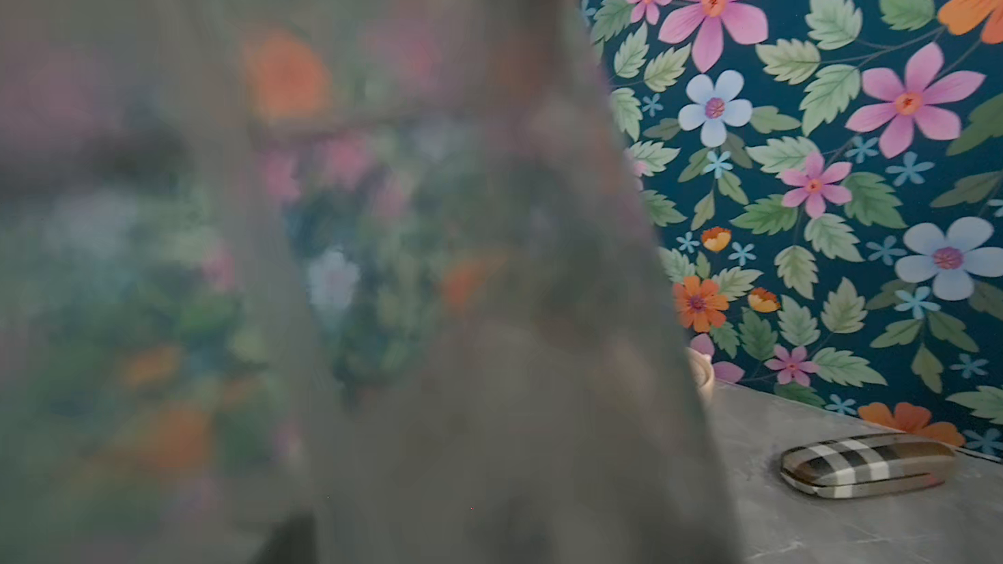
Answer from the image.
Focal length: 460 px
the plaid case near (865, 465) long side: 18.1 cm
the plaid case near (865, 465) distance from viewpoint: 43.1 cm
